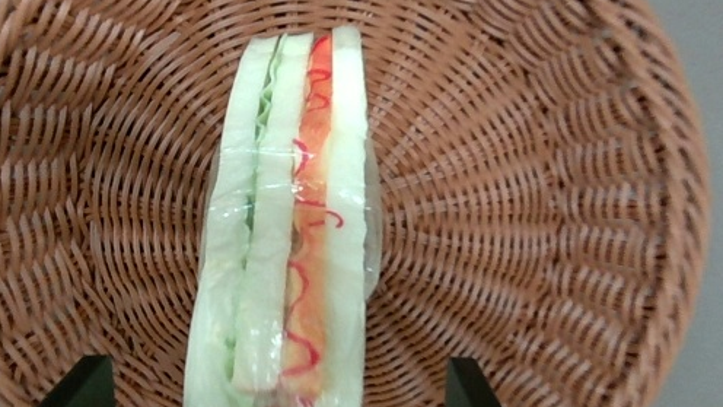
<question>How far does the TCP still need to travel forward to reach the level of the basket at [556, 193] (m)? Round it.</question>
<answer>0.10</answer>
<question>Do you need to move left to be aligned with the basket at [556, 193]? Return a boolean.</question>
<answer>False</answer>
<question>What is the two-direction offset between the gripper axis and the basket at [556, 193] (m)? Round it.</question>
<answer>0.12 to the right, 0.03 up</answer>
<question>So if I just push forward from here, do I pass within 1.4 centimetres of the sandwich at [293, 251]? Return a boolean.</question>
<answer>False</answer>
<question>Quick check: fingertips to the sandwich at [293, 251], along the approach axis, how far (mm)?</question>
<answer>7</answer>
